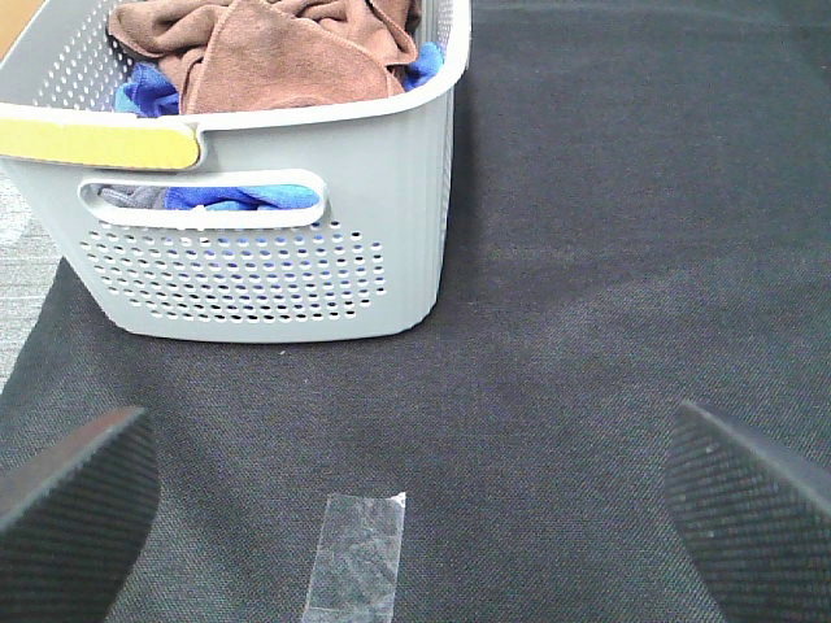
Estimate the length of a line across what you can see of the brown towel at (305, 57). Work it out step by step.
Actual size ~ 21.2 cm
Endpoints: (135, 57), (416, 57)
Apparent size = 416 - 135 = 281 px
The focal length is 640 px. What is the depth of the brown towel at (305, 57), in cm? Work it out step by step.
Depth = focal length * actual size / apparent size = 640 * 21.2 / 281 = 48.3 cm
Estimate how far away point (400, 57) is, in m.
0.50
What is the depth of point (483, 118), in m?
0.59
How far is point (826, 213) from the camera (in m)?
0.49
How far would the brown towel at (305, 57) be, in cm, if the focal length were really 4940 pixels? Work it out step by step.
Depth = focal length * actual size / apparent size = 4940 * 21.2 / 281 = 372.7 cm
